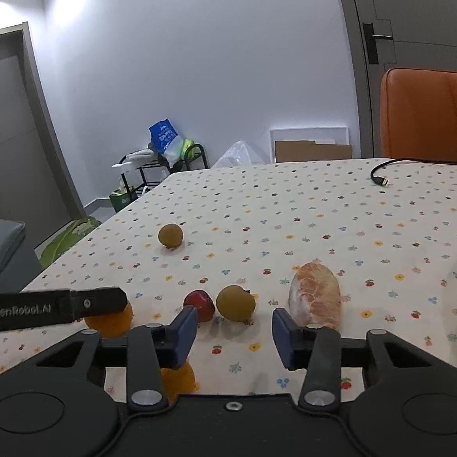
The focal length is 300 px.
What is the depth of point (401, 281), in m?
0.206
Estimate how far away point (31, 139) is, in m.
2.076
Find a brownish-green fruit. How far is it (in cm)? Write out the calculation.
Pixel: (235, 303)
Edge pixels: (218, 295), (253, 312)
Size in the image = √((253 − 218)² + (312 − 295)²) = 39 px
Real size ≈ 2.8 cm
Distance = focal length × real size / size in the image = 300 × 2.8 / 39 = 21.5 cm
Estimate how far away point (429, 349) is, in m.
0.150
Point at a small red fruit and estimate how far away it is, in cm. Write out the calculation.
Pixel: (204, 306)
Edge pixels: (190, 292), (212, 317)
Size in the image = √((212 − 190)² + (317 − 292)²) = 33 px
Real size ≈ 2.5 cm
Distance = focal length × real size / size in the image = 300 × 2.5 / 33 = 22.7 cm
